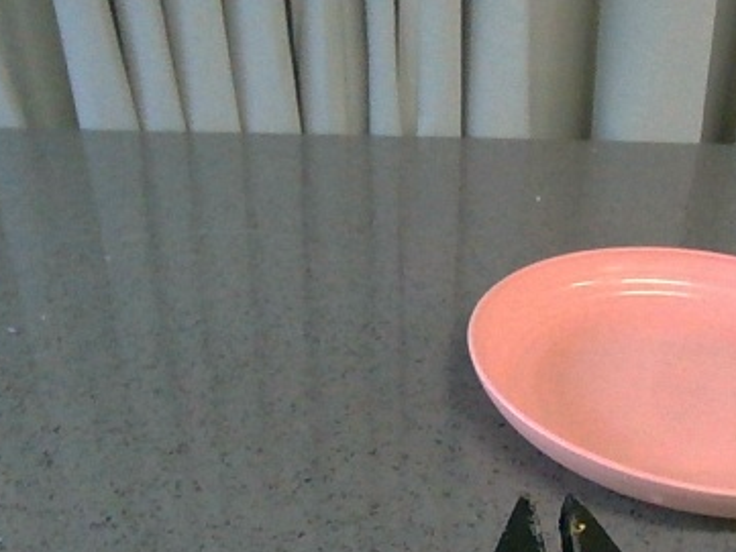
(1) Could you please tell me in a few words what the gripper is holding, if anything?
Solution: Nothing at all
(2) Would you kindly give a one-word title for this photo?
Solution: Plate
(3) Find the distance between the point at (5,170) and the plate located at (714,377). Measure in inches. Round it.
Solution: 22 inches
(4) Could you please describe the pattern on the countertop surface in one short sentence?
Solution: The grey surface is covered in small dark speckles.
